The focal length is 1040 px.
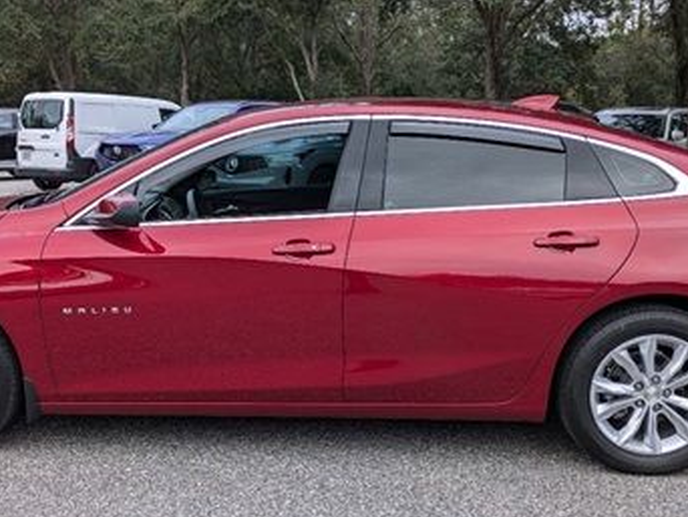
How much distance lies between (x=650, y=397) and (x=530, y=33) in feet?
98.9

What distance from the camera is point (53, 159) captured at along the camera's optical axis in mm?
18558

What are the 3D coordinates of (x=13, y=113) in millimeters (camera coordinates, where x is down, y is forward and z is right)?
(-3075, 22097, -7048)

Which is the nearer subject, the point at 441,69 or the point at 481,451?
the point at 481,451

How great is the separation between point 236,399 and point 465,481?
105cm

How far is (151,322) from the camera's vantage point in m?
4.41

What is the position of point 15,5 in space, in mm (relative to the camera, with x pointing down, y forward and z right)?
(-8500, 35110, -11064)

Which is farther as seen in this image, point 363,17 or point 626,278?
point 363,17

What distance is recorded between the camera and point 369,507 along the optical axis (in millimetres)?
4004

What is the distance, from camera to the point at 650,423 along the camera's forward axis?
14.3 feet

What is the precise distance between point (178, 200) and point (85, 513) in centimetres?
148

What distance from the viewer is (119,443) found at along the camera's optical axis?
4726 mm

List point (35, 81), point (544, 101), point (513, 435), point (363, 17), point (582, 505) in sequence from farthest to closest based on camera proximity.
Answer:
1. point (35, 81)
2. point (363, 17)
3. point (544, 101)
4. point (513, 435)
5. point (582, 505)

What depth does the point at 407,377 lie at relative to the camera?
14.5 ft

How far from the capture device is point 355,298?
171 inches

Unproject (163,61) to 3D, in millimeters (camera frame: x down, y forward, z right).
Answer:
(-8101, 43070, -7432)

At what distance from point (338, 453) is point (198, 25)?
115 ft

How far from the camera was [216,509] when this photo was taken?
3969 mm

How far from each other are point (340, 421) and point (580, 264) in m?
1.46

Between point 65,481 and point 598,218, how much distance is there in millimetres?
2491

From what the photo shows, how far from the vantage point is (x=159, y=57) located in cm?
4226

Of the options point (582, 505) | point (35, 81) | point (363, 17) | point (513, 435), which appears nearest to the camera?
point (582, 505)

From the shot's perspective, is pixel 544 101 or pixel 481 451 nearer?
pixel 481 451
